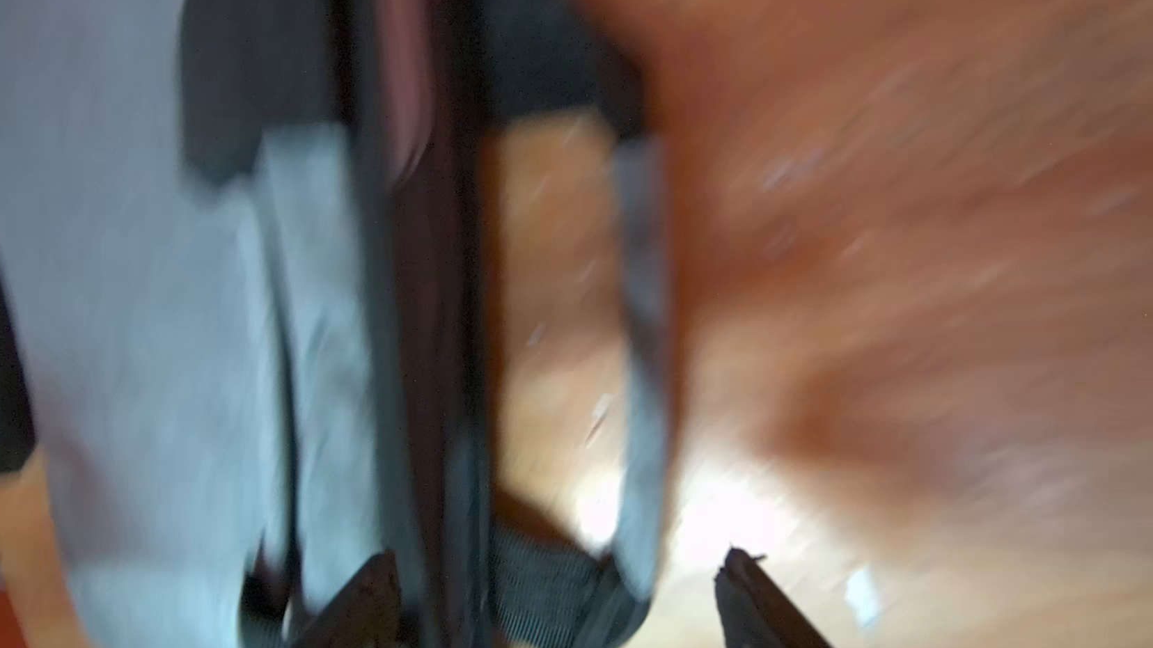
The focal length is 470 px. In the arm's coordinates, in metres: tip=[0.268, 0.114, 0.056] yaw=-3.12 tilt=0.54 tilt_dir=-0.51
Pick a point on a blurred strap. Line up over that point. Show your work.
Blurred strap: at (643, 337)
Where the gripper would land: (638, 483)
Offset right in the picture ≈ 0.001 m
Offset up in the picture ≈ 0.040 m
Picture right, in the arm's axes = (cos(yaw), sin(yaw)) = (cos(-3.12), sin(-3.12)) = (-1.000, -0.022)
Picture up, in the arm's axes = (-sin(yaw), cos(yaw)) = (0.022, -1.000)
Move = offset right · picture right + offset up · picture up = 0.001 · (-1.000, -0.022) + 0.040 · (0.022, -1.000) = (0.000, -0.040) m
Target = tip + move = (0.268, 0.114) + (0.000, -0.040) = (0.268, 0.074) m
Length of the move = √(0.000² + (-0.040)²) = 0.040 m
Lined up before the move (within 0.02 m)? 0.040 ≥ 0.02, so no
